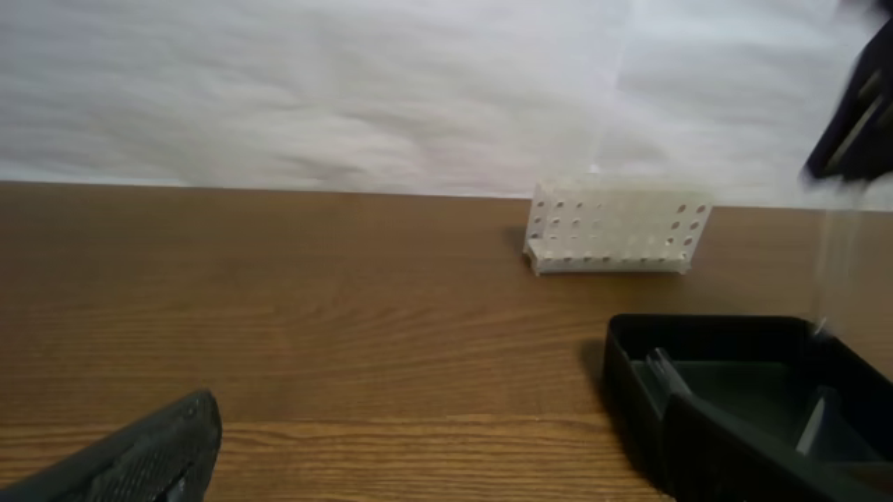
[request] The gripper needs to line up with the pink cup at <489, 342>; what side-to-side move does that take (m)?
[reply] not in this picture
